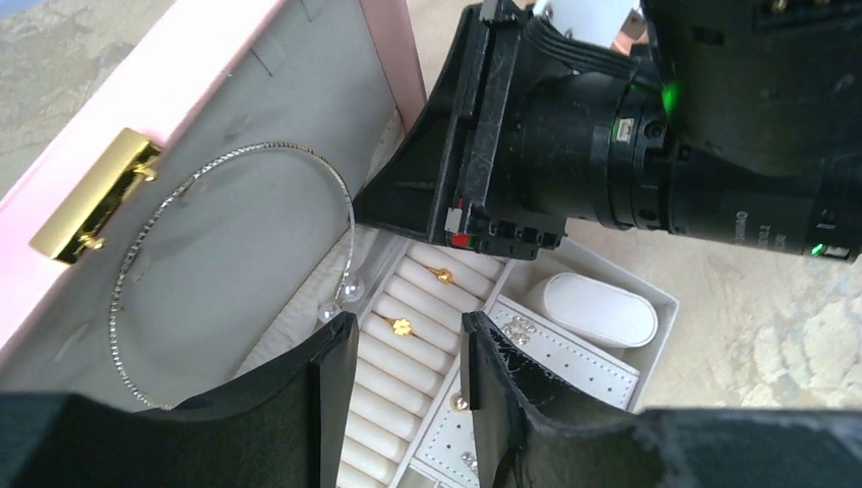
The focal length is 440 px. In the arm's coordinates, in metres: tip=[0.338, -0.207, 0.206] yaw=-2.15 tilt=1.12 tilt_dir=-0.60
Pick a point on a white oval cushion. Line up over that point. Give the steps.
White oval cushion: at (595, 310)
Spot straight below the gripper: (414, 345)
Offset right in the picture ~ 0.108 m
Offset up in the picture ~ 0.020 m
Picture right, in the arm's axes = (cos(yaw), sin(yaw)) = (cos(-2.15), sin(-2.15)) = (-0.547, -0.837)
Picture up, in the arm's axes = (-sin(yaw), cos(yaw)) = (0.837, -0.547)
Move = offset right * picture right + offset up * picture up = 0.108 * (-0.547, -0.837) + 0.020 * (0.837, -0.547) = (-0.042, -0.101) m
New position = tip + move = (0.338, -0.207) + (-0.042, -0.101) = (0.296, -0.308) m
Length of the move = sqrt((-0.042)**2 + (-0.101)**2) = 0.109 m
Lined up before moving (within 0.02 m)? 0.109 >= 0.02, so no
